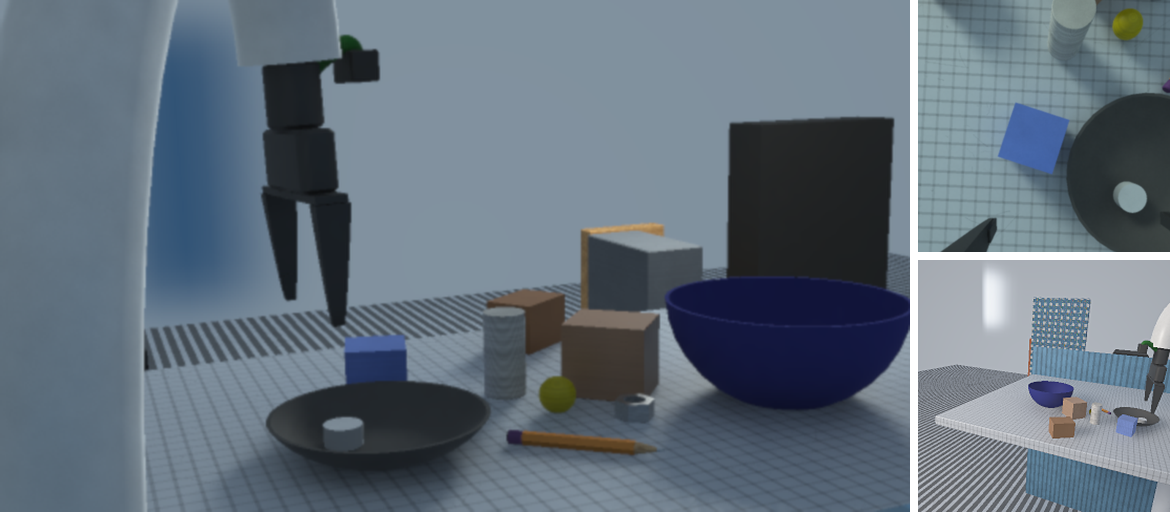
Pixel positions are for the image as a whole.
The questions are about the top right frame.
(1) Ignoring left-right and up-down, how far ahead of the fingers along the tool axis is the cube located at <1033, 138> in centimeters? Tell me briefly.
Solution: 3.9 cm.
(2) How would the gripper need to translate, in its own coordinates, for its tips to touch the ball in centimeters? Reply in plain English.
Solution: 5.6 cm to the right, 16.1 cm up and 6.5 cm forward from the fingertips.
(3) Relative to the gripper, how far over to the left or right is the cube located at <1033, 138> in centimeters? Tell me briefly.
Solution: Best guess: 3.1 cm to the left.
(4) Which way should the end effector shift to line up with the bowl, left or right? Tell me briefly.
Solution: From what I can see, right.
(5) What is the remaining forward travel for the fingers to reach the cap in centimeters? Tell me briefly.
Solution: I'd say 6.7 cm.
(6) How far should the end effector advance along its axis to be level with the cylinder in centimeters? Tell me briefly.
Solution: It's 2.2 cm.
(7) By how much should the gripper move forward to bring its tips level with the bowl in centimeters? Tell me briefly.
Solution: 8.4 cm in the pointing direction.
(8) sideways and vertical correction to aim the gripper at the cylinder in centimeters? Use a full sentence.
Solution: The offset is 0.3 cm to the left and 14.1 cm up.
